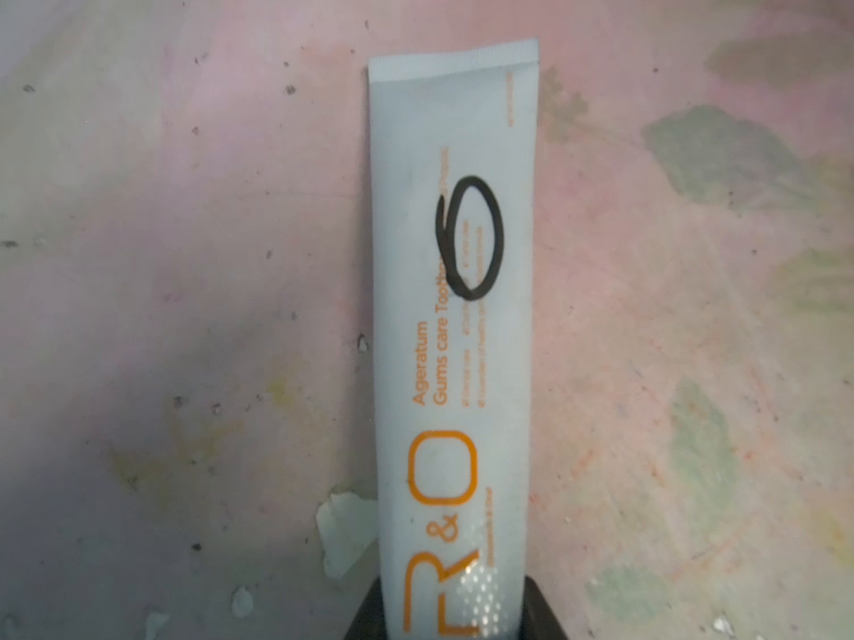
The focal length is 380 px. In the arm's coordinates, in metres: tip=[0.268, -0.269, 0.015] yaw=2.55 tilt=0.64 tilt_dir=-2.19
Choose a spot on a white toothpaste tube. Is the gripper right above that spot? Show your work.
White toothpaste tube: pixel (450, 105)
Where the gripper would land: (455, 573)
Offset right in the image ≈ -0.001 m
Offset up in the image ≈ 0.113 m
Image right, in the arm's axes = (cos(yaw), sin(yaw)) = (cos(2.55), sin(2.55)) = (-0.830, 0.558)
Image up, in the arm's axes = (-sin(yaw), cos(yaw)) = (-0.558, -0.830)
Move = offset right × image right + offset up × image up = -0.001 × (-0.830, 0.558) + 0.113 × (-0.558, -0.830) = (-0.062, -0.094) m
Goal = tip + move = (0.268, -0.269) + (-0.062, -0.094) = (0.206, -0.363) m
Distance to move = √((-0.062)² + (-0.094)²) = 0.113 m
Lined up (within 0.02 m)? 0.113 ≥ 0.02, so no
